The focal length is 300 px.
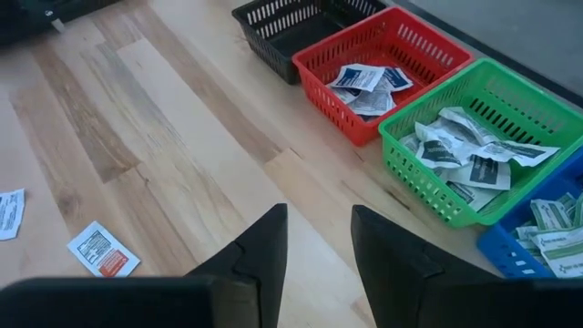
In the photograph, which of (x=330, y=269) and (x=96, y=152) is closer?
(x=330, y=269)

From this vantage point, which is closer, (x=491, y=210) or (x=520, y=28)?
(x=491, y=210)

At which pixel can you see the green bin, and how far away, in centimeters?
(465, 137), 29.0 centimeters

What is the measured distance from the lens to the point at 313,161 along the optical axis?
303 mm

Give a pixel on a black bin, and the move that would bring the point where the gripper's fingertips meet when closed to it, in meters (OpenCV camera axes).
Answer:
(291, 18), offset (-0.011, -0.215, 0.289)

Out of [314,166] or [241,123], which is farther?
[241,123]

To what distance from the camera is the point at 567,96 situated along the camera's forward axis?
4.999ft

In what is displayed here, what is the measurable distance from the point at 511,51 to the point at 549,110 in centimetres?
187.1

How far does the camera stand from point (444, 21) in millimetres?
1853

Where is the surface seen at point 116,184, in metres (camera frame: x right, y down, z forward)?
(-0.175, 0.020, 0.292)

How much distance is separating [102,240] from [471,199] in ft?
1.075

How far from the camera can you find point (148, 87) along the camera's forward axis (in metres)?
0.358

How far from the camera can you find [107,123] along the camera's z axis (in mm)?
331

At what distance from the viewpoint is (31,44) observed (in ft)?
1.319

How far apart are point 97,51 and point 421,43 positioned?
413 millimetres

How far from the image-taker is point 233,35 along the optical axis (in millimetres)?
406

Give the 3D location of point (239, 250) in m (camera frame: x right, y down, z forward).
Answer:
(-0.012, 0.020, 0.070)

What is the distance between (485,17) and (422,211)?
2.176 metres

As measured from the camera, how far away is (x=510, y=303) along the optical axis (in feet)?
0.126
